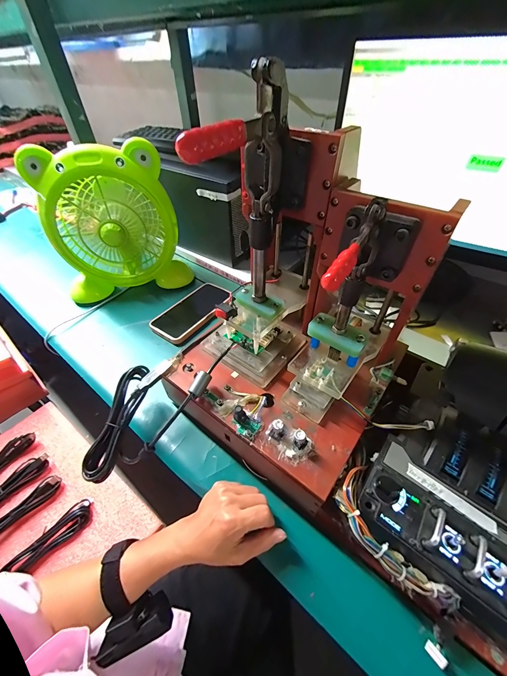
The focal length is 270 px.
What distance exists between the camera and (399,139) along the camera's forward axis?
0.474 m

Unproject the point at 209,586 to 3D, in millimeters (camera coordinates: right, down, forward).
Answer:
(-64, 365, 401)

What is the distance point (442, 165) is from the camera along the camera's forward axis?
1.506 feet

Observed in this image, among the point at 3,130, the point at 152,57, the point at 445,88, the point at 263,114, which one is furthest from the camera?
the point at 3,130

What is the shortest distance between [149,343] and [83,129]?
0.586 metres

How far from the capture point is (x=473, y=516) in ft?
0.819

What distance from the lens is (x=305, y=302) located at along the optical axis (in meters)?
0.365

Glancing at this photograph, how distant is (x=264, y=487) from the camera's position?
0.332 meters

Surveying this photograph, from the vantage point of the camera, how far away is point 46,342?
51.8cm

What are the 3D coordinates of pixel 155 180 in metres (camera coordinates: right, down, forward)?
(-0.179, -0.287, 0.496)

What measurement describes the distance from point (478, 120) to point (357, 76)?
0.198m

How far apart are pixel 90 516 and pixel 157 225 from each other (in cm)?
62.5

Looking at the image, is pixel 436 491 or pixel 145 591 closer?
pixel 436 491

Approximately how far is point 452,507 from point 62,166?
69.6 centimetres

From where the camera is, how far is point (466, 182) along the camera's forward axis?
1.491 feet

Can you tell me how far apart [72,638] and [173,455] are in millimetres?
178

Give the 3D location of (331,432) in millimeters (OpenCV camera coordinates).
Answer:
(84, 103, 297)

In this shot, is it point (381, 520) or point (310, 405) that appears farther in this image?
point (310, 405)

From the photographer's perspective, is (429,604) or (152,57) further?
(152,57)

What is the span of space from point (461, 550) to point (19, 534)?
0.696 meters

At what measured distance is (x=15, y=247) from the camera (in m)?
0.911

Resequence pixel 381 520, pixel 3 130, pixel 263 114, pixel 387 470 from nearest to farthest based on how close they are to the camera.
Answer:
pixel 263 114 → pixel 381 520 → pixel 387 470 → pixel 3 130

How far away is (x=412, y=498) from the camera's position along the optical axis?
257 mm
